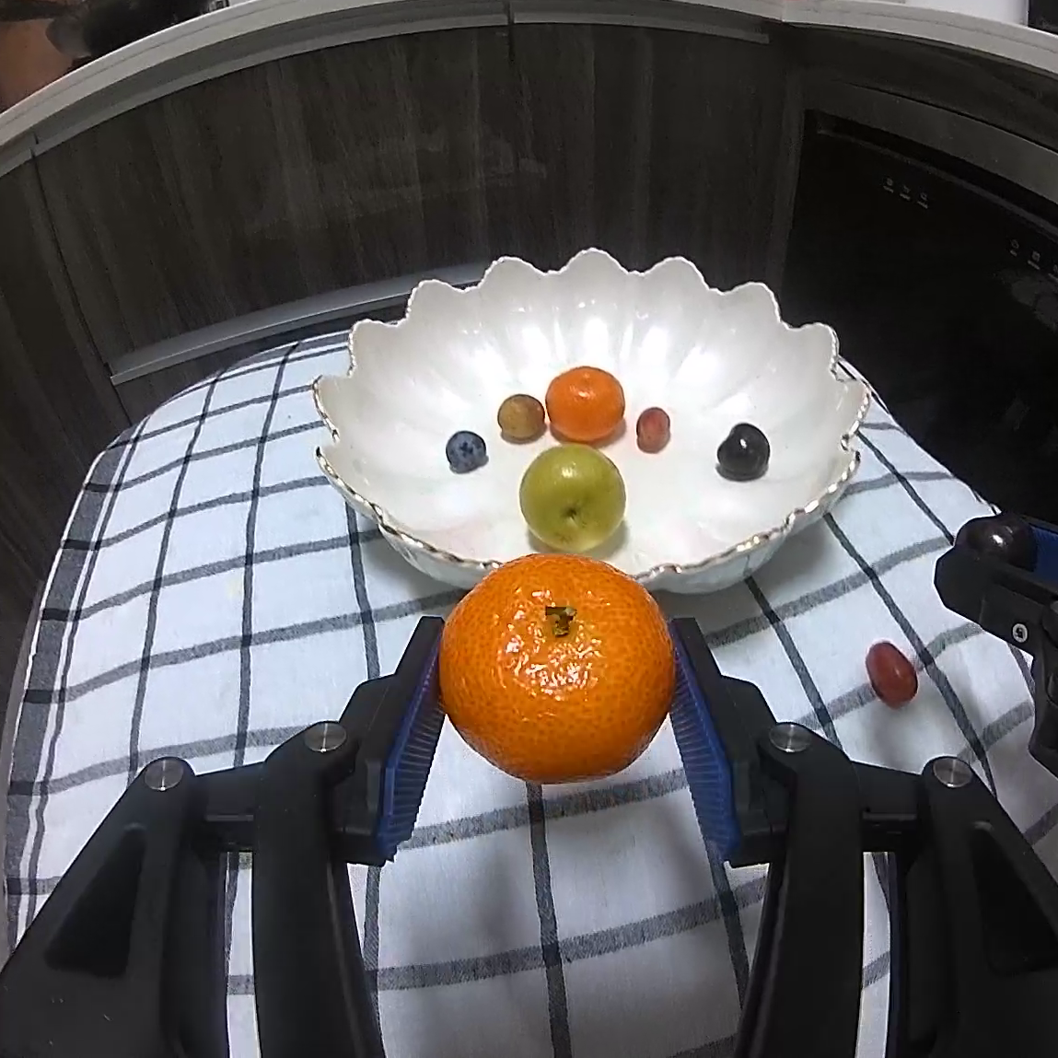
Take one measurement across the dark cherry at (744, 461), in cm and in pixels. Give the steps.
Real size ≈ 3.1 cm
Edges: (744, 423), (744, 482)
Size in pixels = 482 − 423 = 59 px
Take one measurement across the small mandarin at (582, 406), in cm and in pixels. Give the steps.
Real size ≈ 4.5 cm
Edges: (545, 406), (625, 406)
Size in pixels = 625 − 545 = 80 px
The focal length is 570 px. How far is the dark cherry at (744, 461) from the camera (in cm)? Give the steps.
Depth = focal length × real size ÷ size in pixels = 570 × 3.1 ÷ 59 = 29.9 cm
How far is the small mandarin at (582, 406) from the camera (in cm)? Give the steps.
Depth = focal length × real size ÷ size in pixels = 570 × 4.5 ÷ 80 = 32.1 cm
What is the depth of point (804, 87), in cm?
57.6
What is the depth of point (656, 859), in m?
0.165
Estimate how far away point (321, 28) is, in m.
0.420
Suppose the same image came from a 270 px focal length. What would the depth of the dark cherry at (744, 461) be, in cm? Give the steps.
Depth = focal length × real size ÷ size in pixels = 270 × 3.1 ÷ 59 = 14.2 cm
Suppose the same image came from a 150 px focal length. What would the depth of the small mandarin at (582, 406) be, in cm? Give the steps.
Depth = focal length × real size ÷ size in pixels = 150 × 4.5 ÷ 80 = 8.4 cm
